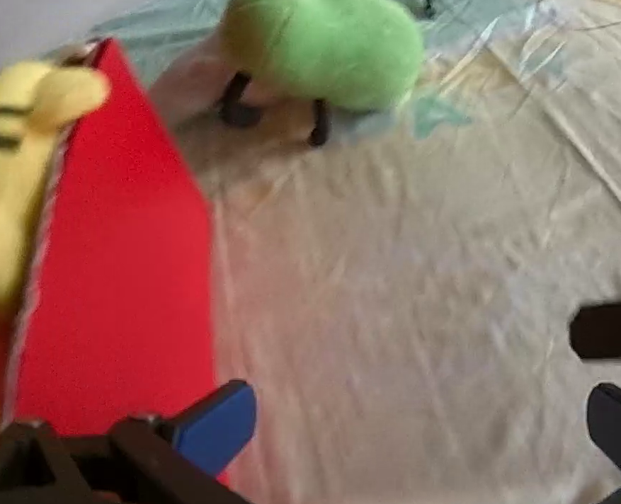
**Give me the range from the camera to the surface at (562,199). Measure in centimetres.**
The depth is 24.8 cm.

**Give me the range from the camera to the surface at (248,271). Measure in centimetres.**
The depth is 28.3 cm.

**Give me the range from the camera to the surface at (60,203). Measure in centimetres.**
The depth is 15.9 cm.

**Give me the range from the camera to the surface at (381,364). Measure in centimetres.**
The depth is 23.0 cm.

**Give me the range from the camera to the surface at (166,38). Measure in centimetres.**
The depth is 48.4 cm.

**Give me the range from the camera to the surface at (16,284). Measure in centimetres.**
The depth is 15.0 cm.

